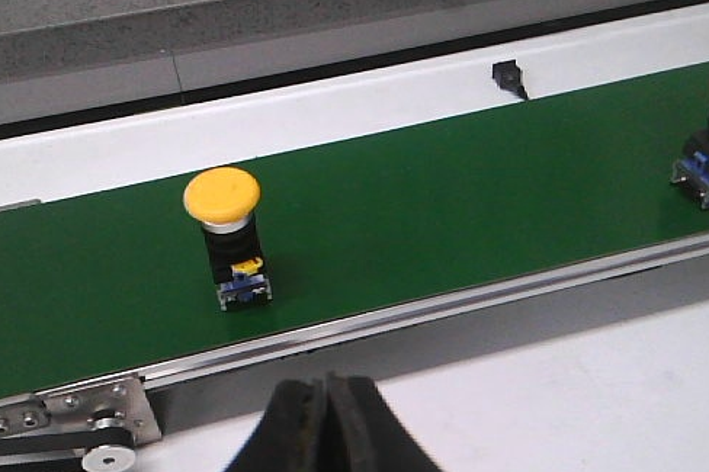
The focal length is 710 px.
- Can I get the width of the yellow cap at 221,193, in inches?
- around 1.5 in
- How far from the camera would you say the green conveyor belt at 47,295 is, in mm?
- around 415 mm
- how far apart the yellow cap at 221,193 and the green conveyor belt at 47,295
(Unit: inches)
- around 5.5 in
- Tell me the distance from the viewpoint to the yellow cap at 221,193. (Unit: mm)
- around 348 mm
